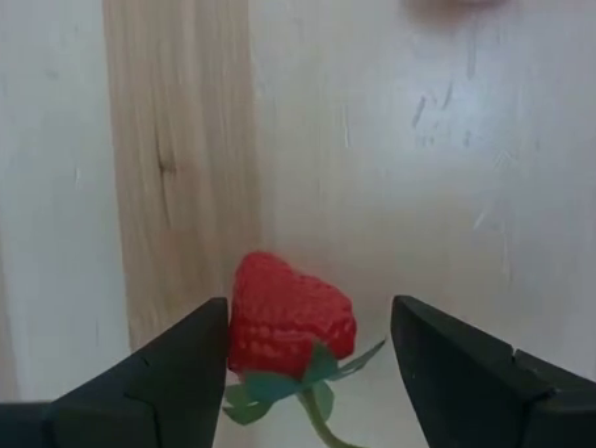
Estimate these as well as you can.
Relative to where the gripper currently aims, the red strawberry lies 0.6 cm to the left and 0.3 cm up.
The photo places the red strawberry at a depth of 10.4 cm.
